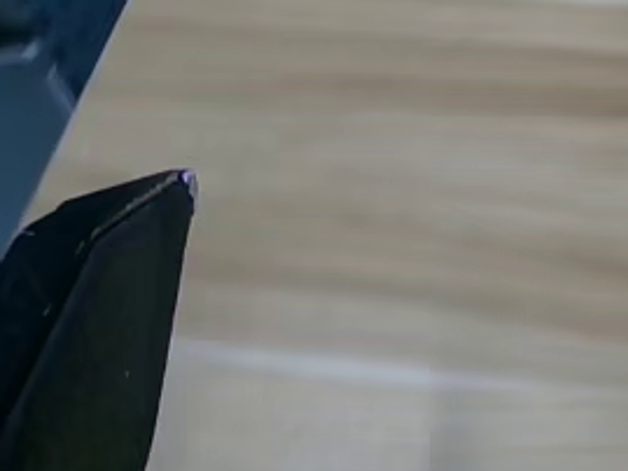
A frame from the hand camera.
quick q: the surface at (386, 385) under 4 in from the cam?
Nope.

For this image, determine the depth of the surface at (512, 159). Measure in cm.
26.6 cm.

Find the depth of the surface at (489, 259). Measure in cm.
24.7 cm.

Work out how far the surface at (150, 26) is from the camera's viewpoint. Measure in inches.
12.8 in.

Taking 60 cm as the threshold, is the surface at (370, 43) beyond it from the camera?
Nope.

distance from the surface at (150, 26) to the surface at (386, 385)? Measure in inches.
6.4 in.

